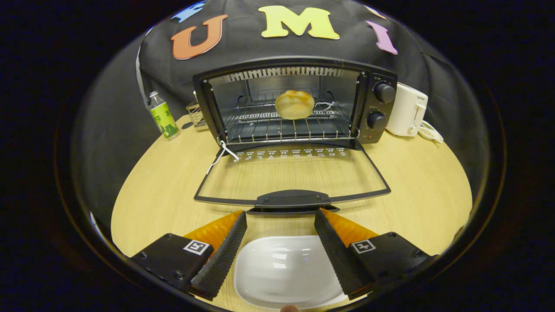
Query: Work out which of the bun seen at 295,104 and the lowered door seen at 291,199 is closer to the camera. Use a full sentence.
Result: Weighing the bun seen at 295,104 against the lowered door seen at 291,199 for camera distance, the nearer is the lowered door.
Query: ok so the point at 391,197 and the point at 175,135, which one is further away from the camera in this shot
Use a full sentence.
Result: Comparing how far the point at 391,197 and the point at 175,135 are from the camera, the farther is the point at 175,135.
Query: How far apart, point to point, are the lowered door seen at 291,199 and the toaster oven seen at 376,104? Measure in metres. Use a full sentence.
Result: As the crow flies, the lowered door seen at 291,199 to the toaster oven seen at 376,104 is 0.219 metres.
